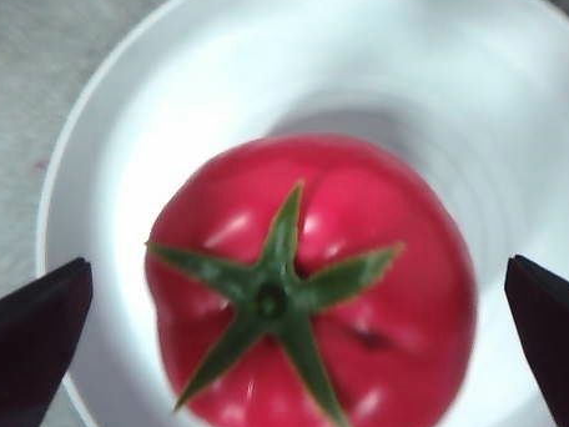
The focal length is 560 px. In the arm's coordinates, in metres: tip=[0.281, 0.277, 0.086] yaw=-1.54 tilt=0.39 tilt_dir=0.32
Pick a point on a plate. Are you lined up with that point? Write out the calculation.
Plate: pixel (408, 49)
Where the gripper would land: (302, 275)
Offset right in the picture ≈ 0.026 m
Offset up in the picture ≈ 0.058 m
Picture right, in the arm's axes = (cos(yaw), sin(yaw)) = (cos(-1.54), sin(-1.54)) = (0.031, -1.000)
Picture up, in the arm's axes = (-sin(yaw), cos(yaw)) = (1.000, 0.031)
Move = offset right * picture right + offset up * picture up = 0.026 * (0.031, -1.000) + 0.058 * (1.000, 0.031) = (0.059, -0.024) m
New position = tip + move = (0.281, 0.277) + (0.059, -0.024) = (0.340, 0.253) m
Distance to move = sqrt(0.059^2 + (-0.024)^2) = 0.064 m
Lined up (within 0.02 m)? 0.064 >= 0.02, so no
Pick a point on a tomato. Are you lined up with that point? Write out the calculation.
Tomato: pixel (392, 332)
Where the gripper would land: (302, 275)
Offset right in the picture ≈ 0.019 m
Offset up in the picture ≈ -0.008 m
Picture right, in the arm's axes = (cos(yaw), sin(yaw)) = (cos(-1.54), sin(-1.54)) = (0.031, -1.000)
Picture up, in the arm's axes = (-sin(yaw), cos(yaw)) = (1.000, 0.031)
Move = offset right * picture right + offset up * picture up = 0.019 * (0.031, -1.000) + (-0.008) * (1.000, 0.031) = (-0.007, -0.019) m
New position = tip + move = (0.281, 0.277) + (-0.007, -0.019) = (0.274, 0.258) m
Distance to move = sqrt((-0.007)^2 + (-0.019)^2) = 0.02025 m
Lined up (within 0.02 m)? 0.02025 >= 0.02, so no
